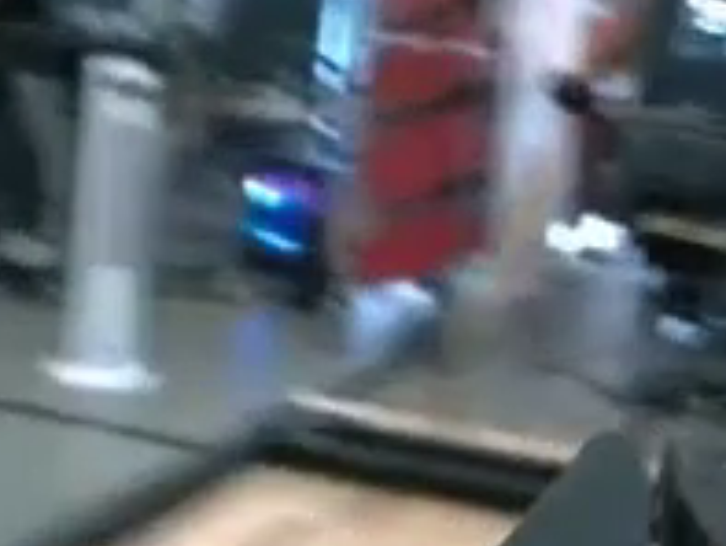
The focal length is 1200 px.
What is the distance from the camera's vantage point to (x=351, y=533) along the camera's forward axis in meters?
0.71

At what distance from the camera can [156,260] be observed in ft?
14.10

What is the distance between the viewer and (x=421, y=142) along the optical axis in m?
3.34

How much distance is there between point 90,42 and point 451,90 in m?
1.22

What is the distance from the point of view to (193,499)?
746 millimetres

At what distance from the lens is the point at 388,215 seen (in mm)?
3445

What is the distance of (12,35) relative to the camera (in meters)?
3.87

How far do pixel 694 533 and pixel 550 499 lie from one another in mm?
11

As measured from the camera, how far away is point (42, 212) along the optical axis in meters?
4.25

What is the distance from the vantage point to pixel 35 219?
426.0cm

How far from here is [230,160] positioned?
165.83 inches

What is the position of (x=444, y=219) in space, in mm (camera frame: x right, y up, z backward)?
(241, 150, -3388)

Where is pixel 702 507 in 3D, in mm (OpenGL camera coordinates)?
(25, -17, -86)

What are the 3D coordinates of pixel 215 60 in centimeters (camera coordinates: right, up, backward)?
(-47.4, 71.1, -414.8)
